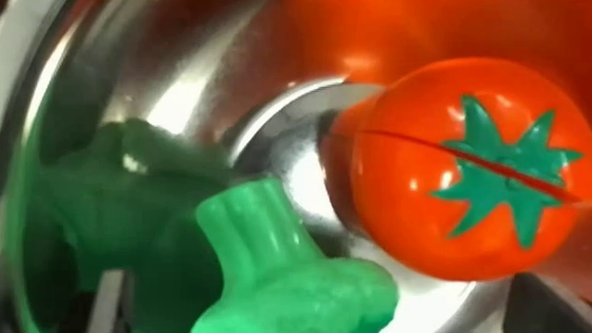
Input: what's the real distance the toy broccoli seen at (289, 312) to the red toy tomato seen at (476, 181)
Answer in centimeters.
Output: Approximately 5.2 centimeters.
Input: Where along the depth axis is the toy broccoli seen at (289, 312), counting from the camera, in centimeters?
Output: Approximately 16.1 centimeters.
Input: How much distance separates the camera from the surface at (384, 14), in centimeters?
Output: Approximately 18.7 centimeters.
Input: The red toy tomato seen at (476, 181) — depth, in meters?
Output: Approximately 0.162 meters.
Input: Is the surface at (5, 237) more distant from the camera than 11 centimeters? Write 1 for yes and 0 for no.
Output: 1
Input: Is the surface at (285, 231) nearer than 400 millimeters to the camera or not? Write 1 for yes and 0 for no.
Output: 1
